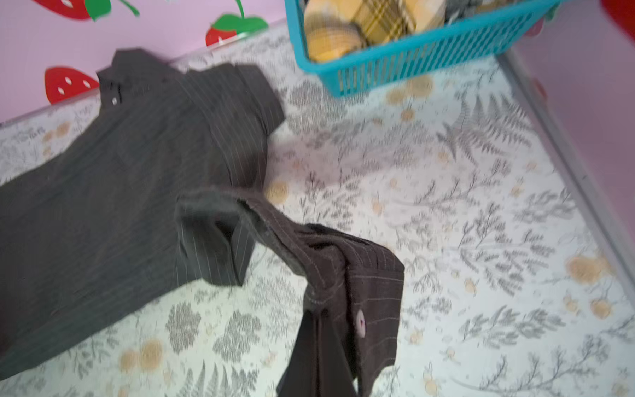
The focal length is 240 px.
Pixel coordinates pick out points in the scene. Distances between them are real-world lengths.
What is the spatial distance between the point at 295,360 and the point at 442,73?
0.434m

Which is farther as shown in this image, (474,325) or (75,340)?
(75,340)

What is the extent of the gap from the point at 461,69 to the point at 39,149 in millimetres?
886

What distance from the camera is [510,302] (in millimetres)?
278

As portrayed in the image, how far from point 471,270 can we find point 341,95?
0.303 m

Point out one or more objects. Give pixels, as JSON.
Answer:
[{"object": "pale button", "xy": [360, 322]}]

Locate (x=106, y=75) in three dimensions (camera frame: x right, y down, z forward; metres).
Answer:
(-0.462, -0.254, 0.511)

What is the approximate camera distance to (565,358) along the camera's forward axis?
255mm

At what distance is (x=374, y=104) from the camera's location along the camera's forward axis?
38.4cm

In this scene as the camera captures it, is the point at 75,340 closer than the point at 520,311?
No

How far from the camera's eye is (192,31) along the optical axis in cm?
50.4

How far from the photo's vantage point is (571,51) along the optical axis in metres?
0.302

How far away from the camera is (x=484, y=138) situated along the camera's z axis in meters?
0.334

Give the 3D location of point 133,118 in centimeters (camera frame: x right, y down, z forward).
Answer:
(-37.4, -15.3, 47.8)

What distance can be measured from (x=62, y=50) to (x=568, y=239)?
93.7 cm

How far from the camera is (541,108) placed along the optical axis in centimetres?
33.3

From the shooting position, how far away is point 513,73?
0.350 metres

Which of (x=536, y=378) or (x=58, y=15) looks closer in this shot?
(x=536, y=378)
